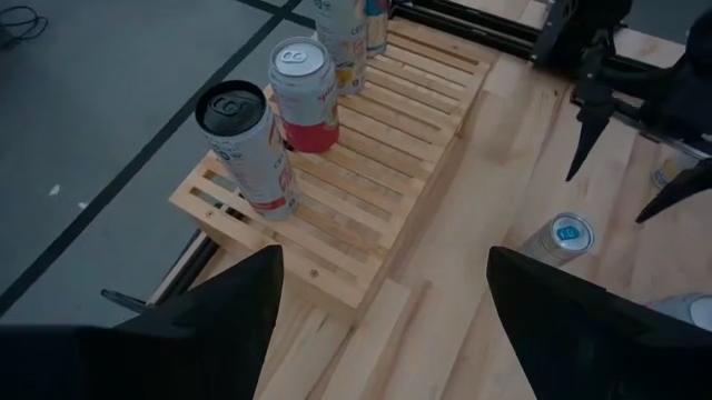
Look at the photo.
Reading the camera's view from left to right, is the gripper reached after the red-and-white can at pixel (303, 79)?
yes

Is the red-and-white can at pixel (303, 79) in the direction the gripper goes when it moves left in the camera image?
yes

